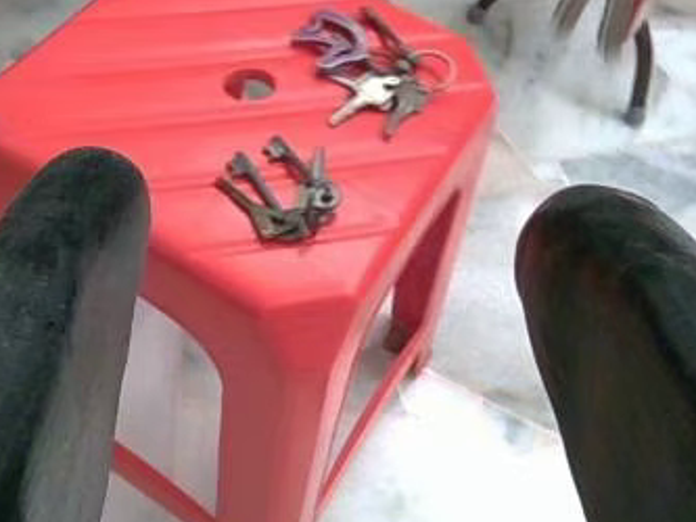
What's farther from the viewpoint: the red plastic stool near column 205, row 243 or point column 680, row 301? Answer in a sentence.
The red plastic stool near column 205, row 243 is deeper.

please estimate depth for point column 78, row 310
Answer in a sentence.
It's about 0.070 m away.

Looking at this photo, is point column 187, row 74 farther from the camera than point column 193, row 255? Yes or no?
Yes

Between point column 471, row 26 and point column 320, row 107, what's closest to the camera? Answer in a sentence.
Point column 320, row 107 is nearer the lens.

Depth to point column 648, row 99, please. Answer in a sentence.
The depth is 1.252 m.

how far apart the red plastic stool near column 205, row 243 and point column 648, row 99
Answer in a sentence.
It's about 0.954 m.

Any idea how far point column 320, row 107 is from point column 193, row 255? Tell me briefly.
Just about 0.144 m.

